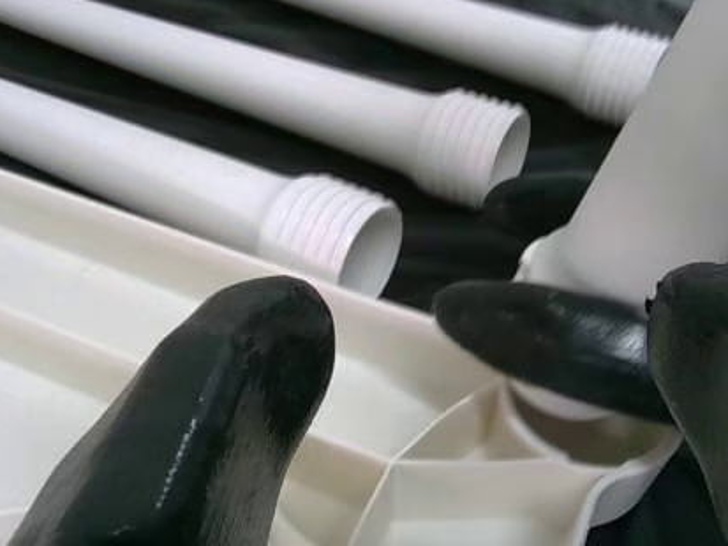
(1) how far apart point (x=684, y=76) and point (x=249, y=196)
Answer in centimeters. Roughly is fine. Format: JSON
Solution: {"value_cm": 16}
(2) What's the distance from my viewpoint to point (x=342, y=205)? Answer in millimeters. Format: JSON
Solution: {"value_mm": 242}
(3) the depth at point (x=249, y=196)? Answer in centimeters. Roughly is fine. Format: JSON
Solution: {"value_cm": 25}
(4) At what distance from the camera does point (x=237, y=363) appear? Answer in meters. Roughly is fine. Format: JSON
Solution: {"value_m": 0.07}
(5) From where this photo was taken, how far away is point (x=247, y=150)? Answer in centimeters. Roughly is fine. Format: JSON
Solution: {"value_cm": 33}
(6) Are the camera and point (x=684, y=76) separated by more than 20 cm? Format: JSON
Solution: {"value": false}
